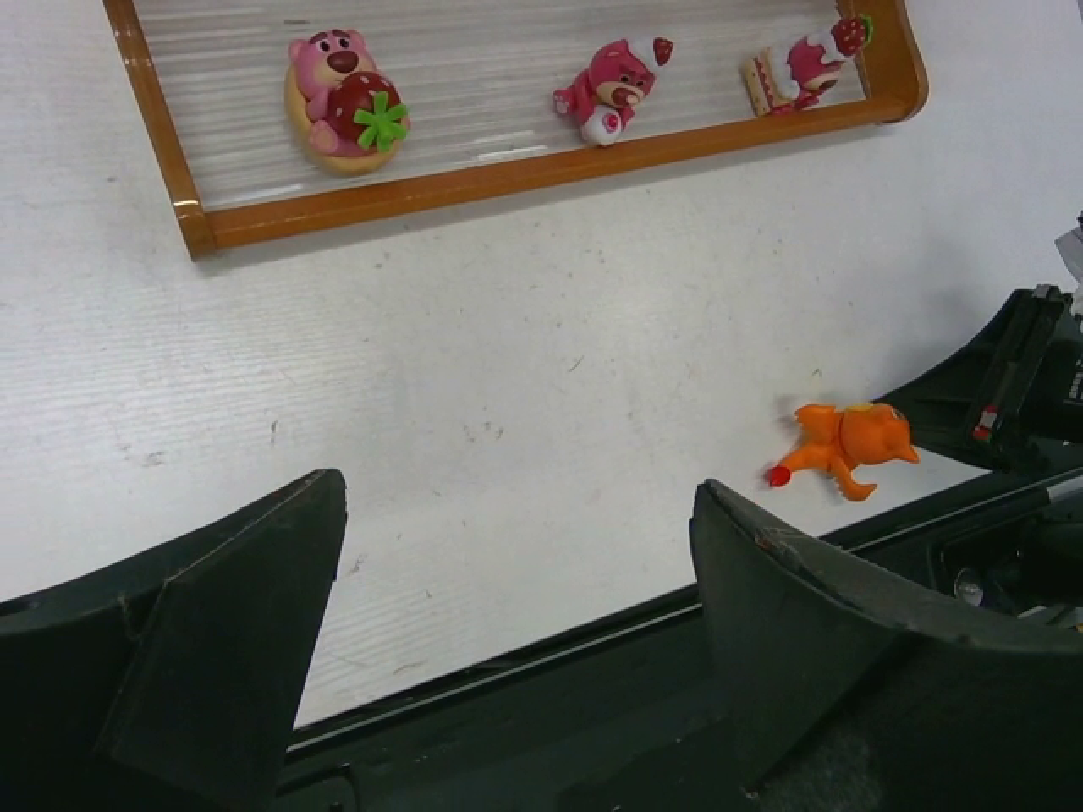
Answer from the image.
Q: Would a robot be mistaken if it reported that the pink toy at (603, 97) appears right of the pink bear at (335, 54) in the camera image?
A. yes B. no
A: B
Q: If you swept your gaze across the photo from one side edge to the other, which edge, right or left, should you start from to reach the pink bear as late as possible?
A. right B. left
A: A
